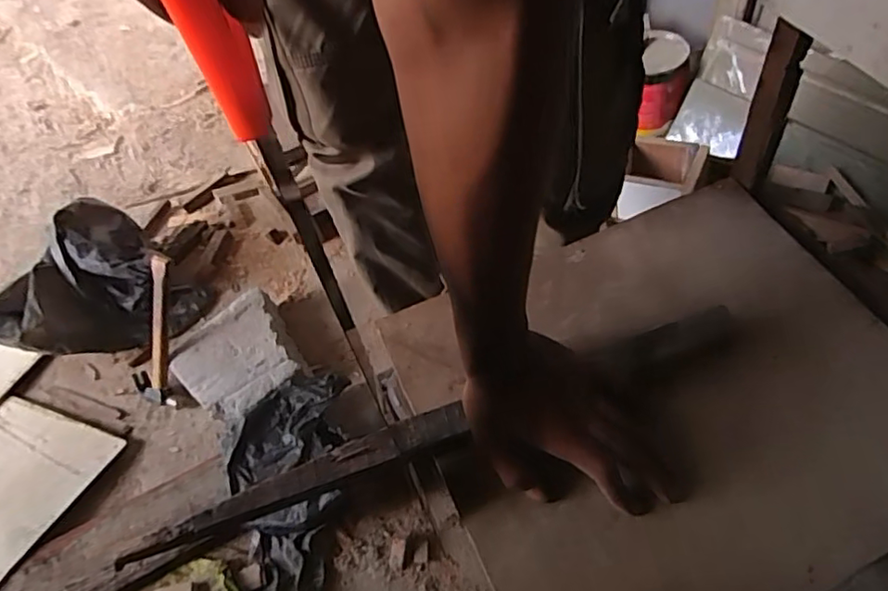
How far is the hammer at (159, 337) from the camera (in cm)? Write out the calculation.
Opposite edges: (153, 251), (158, 405)
True span parallel to the image plane ≈ 24.8 cm
Span in the image = √((158 − 153)² + (405 − 251)²) = 154 px
Focal length ≈ 580 px
Depth = focal length × true span / span in the image = 580 × 24.8 / 154 = 93.4 cm
